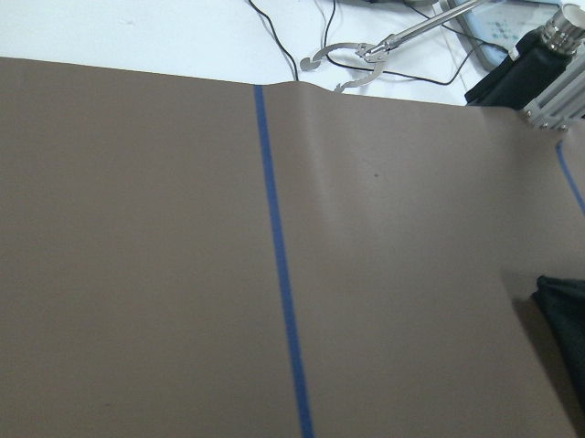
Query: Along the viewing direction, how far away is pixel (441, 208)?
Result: Looks like 46.4 cm.
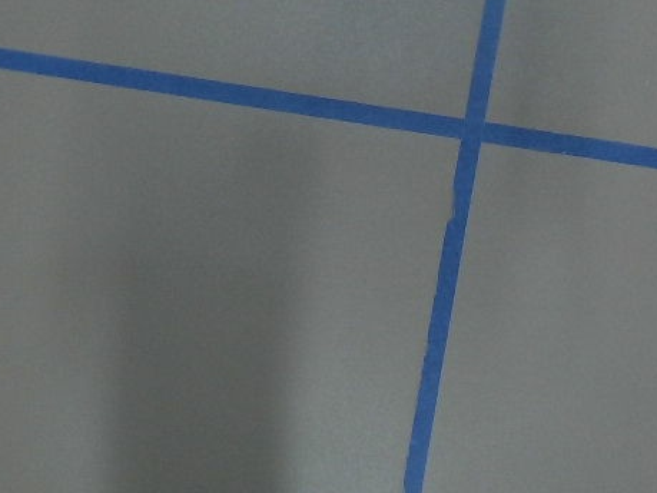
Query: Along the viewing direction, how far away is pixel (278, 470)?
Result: Looks like 33.3 cm.
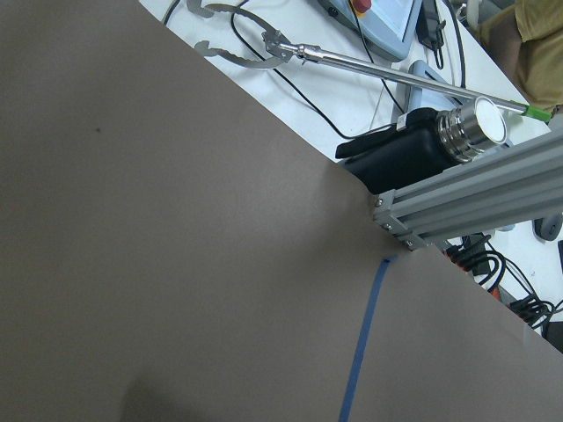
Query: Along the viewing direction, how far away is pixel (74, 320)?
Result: Looks like 24.4 cm.
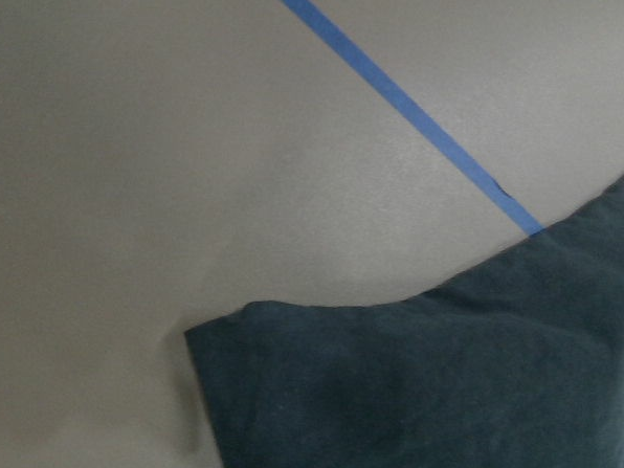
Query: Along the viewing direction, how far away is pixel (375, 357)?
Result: Looks like 19.5 cm.
